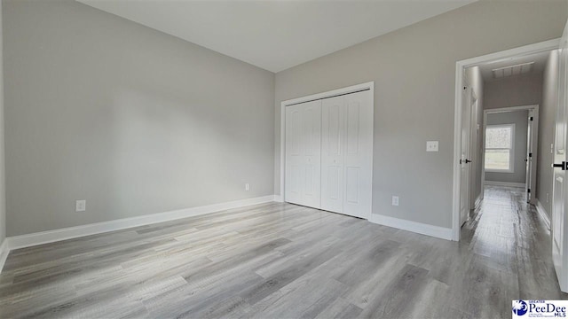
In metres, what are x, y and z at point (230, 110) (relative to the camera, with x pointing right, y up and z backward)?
(-0.97, 0.89, -4.11)

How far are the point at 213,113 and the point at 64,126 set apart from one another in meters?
1.87

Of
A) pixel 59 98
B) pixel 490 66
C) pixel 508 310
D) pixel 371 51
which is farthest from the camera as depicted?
pixel 490 66

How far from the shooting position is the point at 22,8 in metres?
2.34

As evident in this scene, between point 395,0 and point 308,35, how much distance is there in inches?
46.5

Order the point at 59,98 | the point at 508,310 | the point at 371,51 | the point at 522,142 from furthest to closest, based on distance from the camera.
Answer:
the point at 522,142, the point at 371,51, the point at 59,98, the point at 508,310

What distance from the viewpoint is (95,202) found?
2.78 meters

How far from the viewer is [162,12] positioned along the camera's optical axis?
2.82m

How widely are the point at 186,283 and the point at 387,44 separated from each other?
3.69 metres

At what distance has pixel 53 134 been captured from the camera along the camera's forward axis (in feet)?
8.27

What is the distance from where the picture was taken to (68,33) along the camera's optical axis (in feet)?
8.48

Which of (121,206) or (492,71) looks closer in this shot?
(121,206)

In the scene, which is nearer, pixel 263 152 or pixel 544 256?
pixel 544 256

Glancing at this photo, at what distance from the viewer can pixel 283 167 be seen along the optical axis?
4.79 metres

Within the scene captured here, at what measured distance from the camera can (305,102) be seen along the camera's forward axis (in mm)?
4363

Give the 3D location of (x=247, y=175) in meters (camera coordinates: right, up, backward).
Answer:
(-0.71, -0.32, -4.41)

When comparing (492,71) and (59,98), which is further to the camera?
(492,71)

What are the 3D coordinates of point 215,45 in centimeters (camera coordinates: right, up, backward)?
(-110, 183, -365)

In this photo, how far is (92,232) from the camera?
9.06 feet

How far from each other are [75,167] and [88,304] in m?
1.82

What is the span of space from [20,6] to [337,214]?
460cm

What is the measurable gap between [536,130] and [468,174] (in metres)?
2.87

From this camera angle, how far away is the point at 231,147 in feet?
13.6
